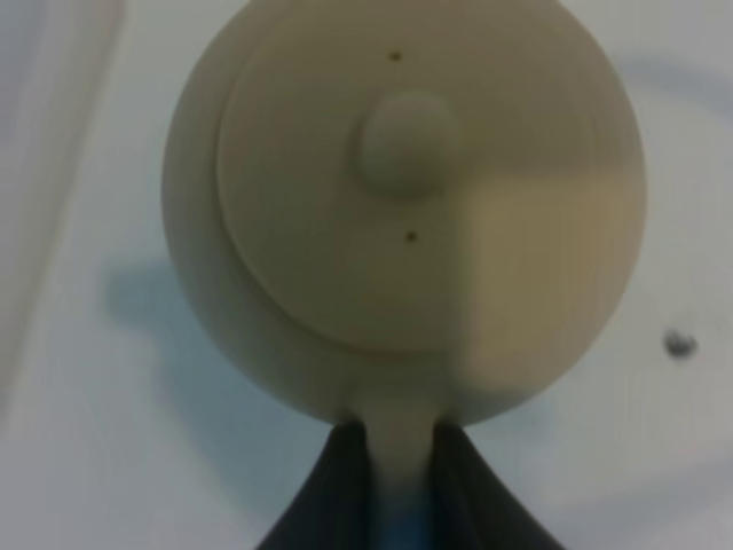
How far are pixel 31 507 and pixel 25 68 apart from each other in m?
0.209

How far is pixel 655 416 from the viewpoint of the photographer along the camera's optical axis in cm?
23.7

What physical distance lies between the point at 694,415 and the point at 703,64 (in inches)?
4.63

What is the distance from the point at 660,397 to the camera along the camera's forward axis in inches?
9.34

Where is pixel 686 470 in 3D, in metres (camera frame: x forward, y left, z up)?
(0.233, -0.104, -0.064)

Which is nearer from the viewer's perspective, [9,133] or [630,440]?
[630,440]

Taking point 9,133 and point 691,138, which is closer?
point 691,138

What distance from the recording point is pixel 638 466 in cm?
23.8

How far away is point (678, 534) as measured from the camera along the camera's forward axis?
23.3 cm

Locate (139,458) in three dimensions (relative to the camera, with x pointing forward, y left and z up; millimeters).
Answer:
(312, 104, -80)

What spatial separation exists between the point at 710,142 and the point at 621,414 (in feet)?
0.317

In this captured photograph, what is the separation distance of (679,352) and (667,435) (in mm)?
28

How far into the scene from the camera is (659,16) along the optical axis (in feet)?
0.795

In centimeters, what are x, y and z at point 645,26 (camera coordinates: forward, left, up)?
(24.3, -9.5, 8.7)

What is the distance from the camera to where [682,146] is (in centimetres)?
23.7

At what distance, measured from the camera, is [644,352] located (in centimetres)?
23.9

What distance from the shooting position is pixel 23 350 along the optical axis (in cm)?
33.5

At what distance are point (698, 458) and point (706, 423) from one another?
0.012 meters

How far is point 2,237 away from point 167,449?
5.25 inches

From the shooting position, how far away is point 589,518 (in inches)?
9.57
